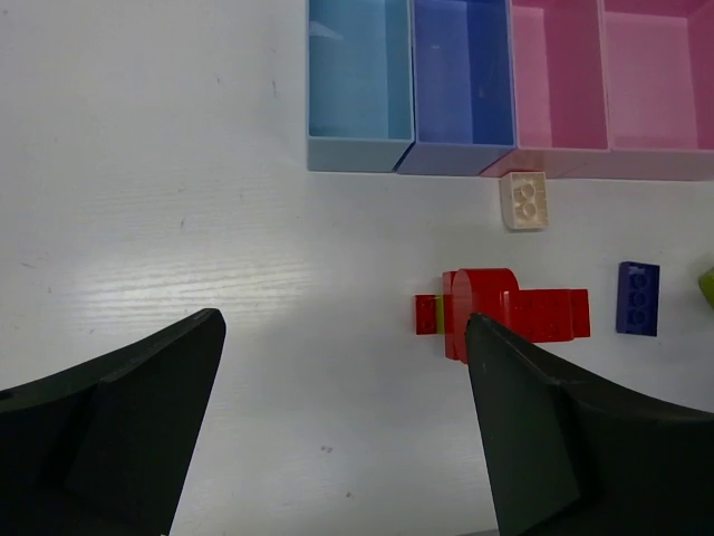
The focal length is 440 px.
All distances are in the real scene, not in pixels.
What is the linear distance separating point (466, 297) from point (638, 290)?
0.21 m

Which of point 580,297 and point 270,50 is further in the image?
point 270,50

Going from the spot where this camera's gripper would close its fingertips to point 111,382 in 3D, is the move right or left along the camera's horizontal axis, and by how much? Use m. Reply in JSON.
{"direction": "left", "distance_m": 0.042}

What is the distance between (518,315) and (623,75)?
0.30m

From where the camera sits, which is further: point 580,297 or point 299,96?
point 299,96

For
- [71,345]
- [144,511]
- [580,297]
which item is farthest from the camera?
[71,345]

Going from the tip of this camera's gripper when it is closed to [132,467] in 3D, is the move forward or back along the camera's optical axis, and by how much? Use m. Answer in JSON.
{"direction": "back", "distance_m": 0.058}

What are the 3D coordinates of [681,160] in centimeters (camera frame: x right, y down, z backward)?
(26.1, -9.0, -34.9)

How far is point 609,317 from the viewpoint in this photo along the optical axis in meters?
0.39

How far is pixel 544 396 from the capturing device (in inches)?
3.32

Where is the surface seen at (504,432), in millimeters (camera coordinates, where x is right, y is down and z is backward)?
(36, 39, -107)

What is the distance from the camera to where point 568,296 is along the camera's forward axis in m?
0.26

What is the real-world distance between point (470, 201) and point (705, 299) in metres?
0.24

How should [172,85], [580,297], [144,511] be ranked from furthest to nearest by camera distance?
[172,85], [580,297], [144,511]

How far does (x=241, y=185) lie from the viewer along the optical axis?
0.35 m

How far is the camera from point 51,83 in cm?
33.9

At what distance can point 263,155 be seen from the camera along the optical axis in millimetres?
357

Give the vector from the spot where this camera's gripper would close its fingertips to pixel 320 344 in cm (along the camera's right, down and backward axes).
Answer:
(-2.3, 4.1, -20.2)

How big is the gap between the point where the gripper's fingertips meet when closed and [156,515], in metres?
0.07

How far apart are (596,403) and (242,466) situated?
320 millimetres

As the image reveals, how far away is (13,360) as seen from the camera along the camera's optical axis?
1.051ft

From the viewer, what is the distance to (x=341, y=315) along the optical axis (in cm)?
35.6

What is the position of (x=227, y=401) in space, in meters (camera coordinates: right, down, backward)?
(-0.101, 0.100, -0.339)

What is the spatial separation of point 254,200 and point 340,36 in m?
0.16

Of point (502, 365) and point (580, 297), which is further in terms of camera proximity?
point (580, 297)

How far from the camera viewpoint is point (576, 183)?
0.39 metres

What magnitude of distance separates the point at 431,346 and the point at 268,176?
0.19 m
